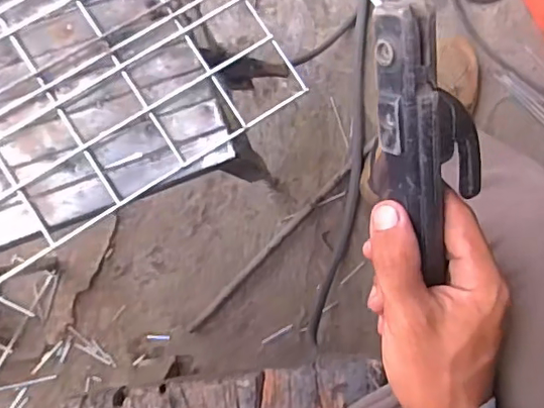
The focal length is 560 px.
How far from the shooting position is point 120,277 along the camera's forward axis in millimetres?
881

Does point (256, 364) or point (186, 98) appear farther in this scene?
point (256, 364)

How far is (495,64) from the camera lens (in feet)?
2.66

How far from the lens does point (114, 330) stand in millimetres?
875

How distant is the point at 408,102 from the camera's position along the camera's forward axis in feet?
0.86

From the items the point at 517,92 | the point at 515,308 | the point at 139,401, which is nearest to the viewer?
the point at 515,308

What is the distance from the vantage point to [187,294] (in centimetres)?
86.9

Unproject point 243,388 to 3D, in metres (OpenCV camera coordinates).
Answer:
(-0.018, 0.139, 0.454)

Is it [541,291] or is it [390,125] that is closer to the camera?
[390,125]

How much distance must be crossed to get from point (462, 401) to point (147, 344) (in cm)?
65.3

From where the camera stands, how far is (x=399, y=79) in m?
0.26

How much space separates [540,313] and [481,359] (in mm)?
80

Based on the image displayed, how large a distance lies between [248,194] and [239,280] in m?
0.13

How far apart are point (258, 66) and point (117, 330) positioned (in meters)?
0.44

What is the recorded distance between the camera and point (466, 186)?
322 millimetres

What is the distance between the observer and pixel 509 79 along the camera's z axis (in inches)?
31.90

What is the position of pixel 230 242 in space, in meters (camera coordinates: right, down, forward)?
(-0.055, 0.055, 0.863)

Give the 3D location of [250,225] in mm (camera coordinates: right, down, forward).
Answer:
(-26, 31, 859)

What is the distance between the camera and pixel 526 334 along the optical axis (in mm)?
331

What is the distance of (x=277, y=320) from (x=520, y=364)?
21.64 inches

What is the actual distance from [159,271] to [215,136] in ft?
1.49

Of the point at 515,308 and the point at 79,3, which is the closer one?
the point at 515,308

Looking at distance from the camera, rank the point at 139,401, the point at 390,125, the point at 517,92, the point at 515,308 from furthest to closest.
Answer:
the point at 517,92 → the point at 139,401 → the point at 515,308 → the point at 390,125
